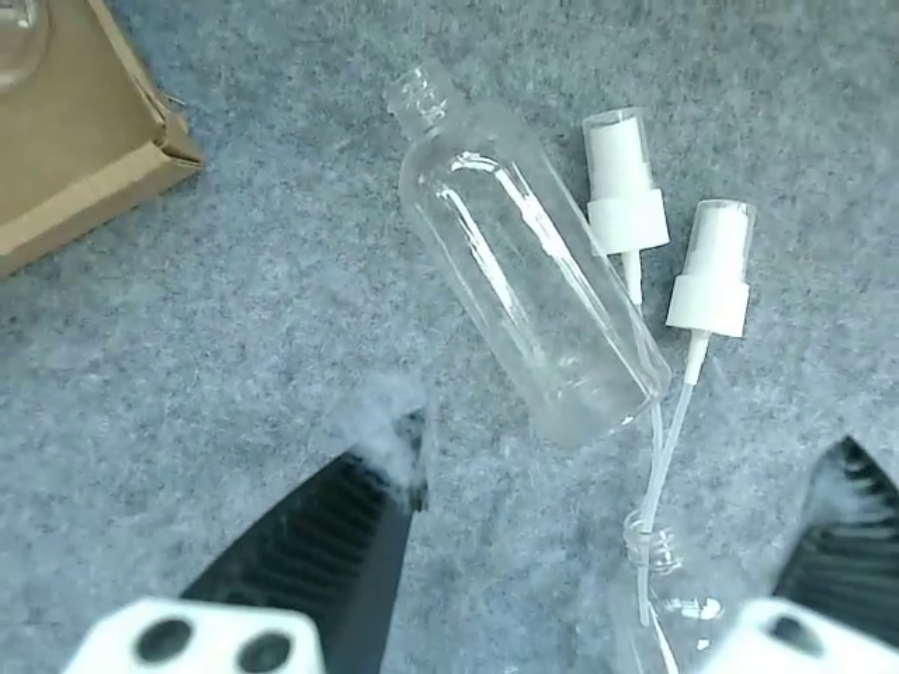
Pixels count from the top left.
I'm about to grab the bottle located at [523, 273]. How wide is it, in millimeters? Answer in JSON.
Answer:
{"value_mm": 48}
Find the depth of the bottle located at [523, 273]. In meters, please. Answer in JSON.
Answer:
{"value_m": 0.204}
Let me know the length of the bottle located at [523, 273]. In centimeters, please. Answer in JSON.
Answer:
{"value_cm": 13.4}
